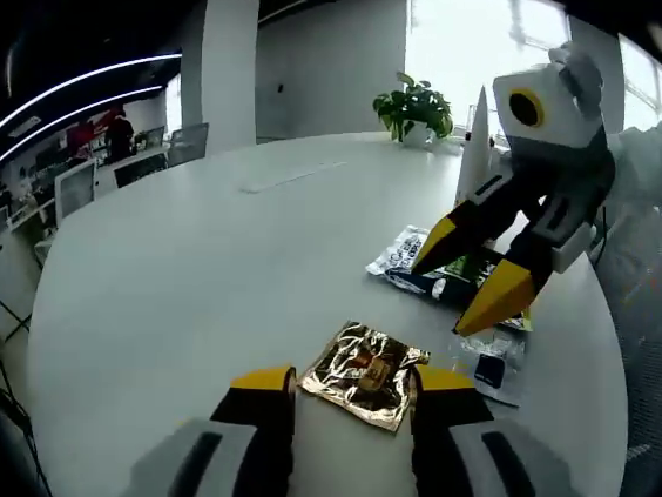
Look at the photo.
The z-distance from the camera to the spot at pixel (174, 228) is 30.8 cm.
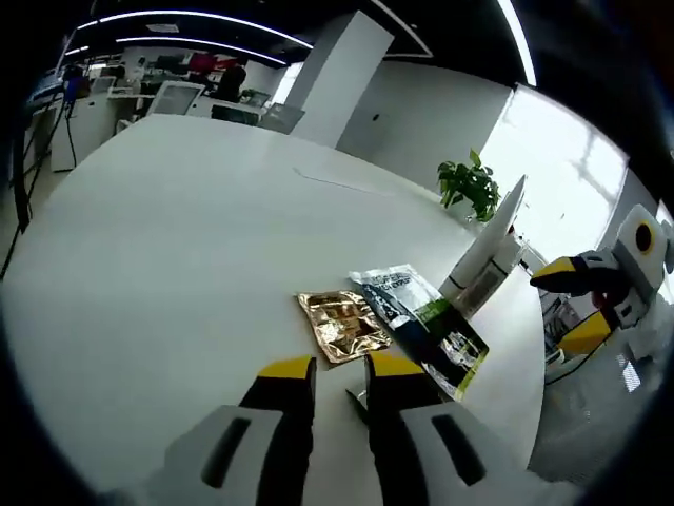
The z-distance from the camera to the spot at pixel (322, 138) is 267.2 cm.
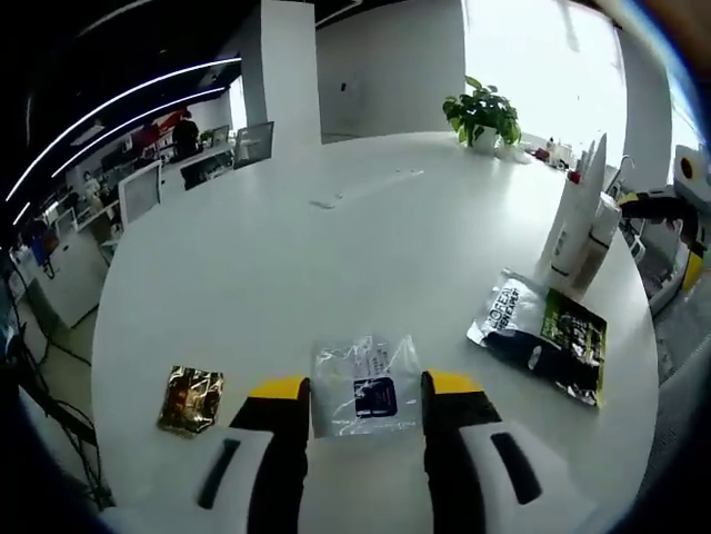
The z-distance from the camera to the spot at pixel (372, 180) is 47.3 cm.
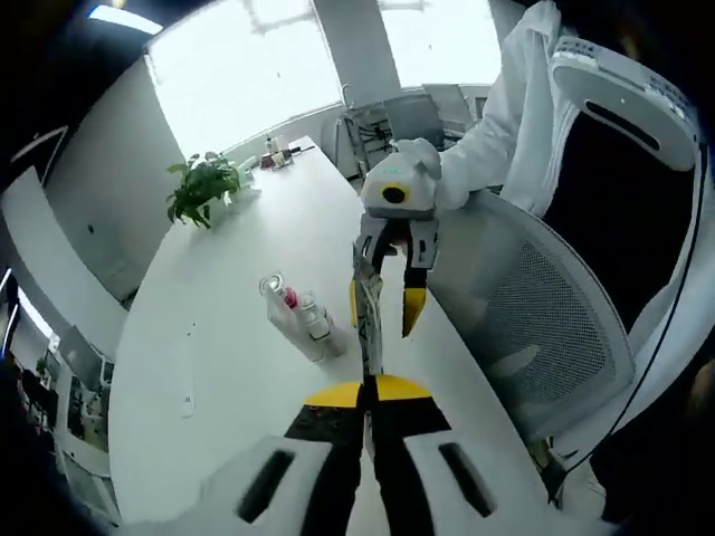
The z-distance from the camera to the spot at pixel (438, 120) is 163.0 cm.
